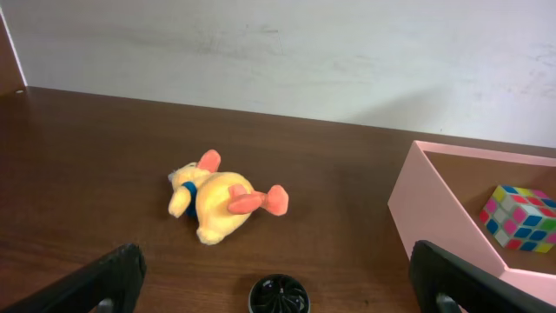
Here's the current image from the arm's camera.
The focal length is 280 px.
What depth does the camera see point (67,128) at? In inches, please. around 18.9in
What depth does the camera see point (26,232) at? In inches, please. around 11.5in
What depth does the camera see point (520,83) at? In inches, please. around 22.2in
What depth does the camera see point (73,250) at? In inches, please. around 11.0in
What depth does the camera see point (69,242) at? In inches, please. around 11.3in
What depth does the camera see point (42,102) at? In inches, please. around 22.0in
